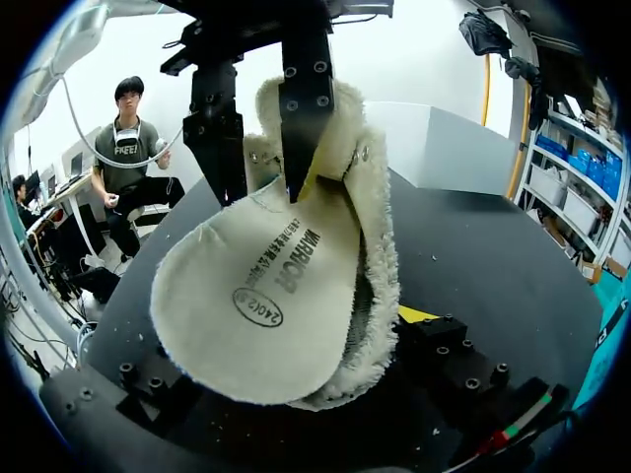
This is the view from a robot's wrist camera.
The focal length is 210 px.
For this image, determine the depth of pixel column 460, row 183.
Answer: About 12.5 in
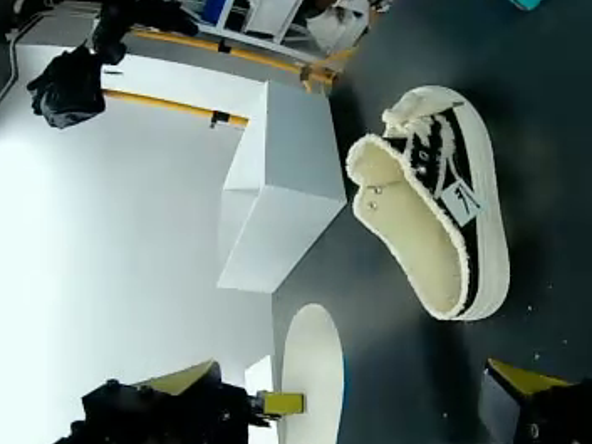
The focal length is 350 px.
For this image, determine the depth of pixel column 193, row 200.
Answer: About 70.7 in
